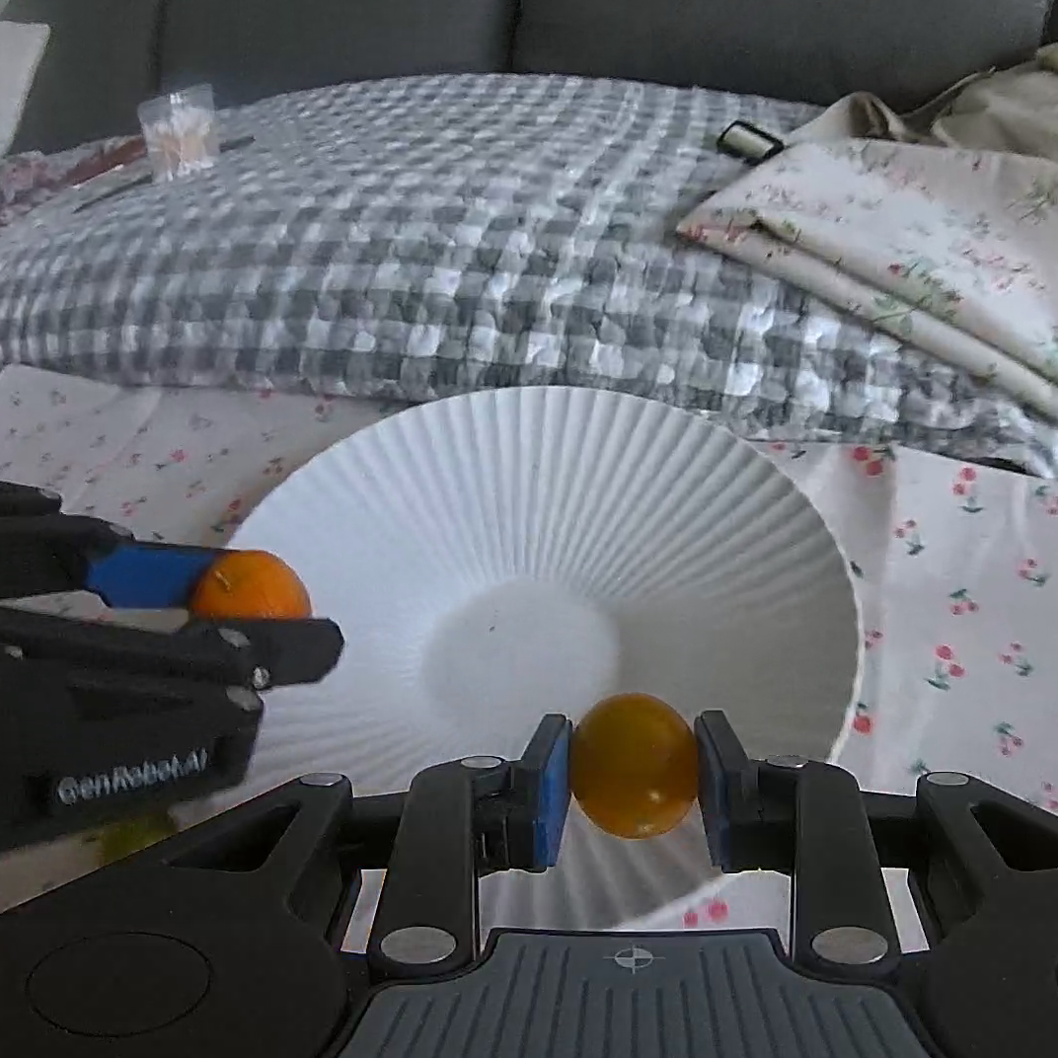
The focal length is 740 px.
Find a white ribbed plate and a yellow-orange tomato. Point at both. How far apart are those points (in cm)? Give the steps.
White ribbed plate: at (516, 554), depth ≈ 26.9 cm
Yellow-orange tomato: at (632, 750), depth ≈ 12.8 cm
Offset in the image plane ≈ 5.6 cm
Depth offset = 26.9 - 12.8 = 14.1 cm
Total distance = sqrt(offset in the image plane^2 + depth offset^2) = sqrt(5.6^2 + 14.1^2) = 15.2 cm
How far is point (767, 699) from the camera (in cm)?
20.8
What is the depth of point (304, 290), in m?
0.346
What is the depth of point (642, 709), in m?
0.134
